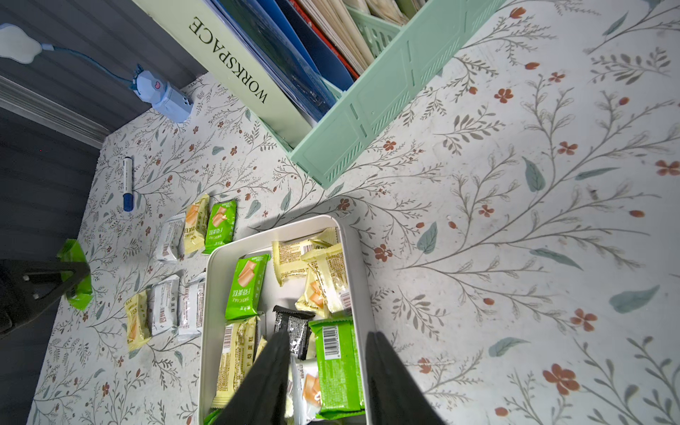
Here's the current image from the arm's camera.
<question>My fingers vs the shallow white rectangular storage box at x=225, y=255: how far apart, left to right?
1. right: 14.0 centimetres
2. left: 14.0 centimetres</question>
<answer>2</answer>
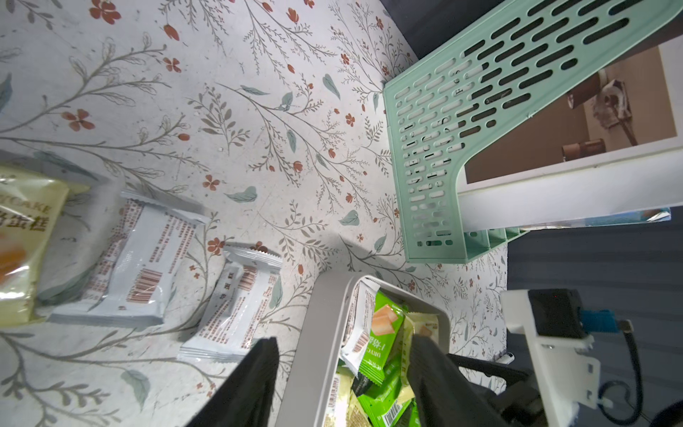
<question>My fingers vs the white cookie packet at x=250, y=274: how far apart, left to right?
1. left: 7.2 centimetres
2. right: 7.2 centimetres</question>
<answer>1</answer>
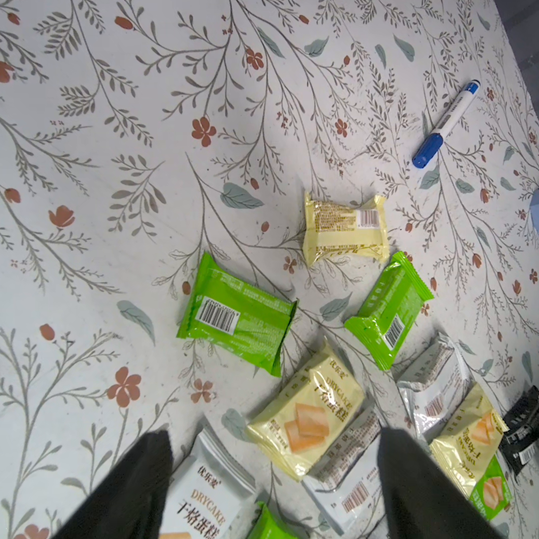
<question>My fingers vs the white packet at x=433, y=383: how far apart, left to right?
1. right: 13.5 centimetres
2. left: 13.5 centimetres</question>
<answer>1</answer>
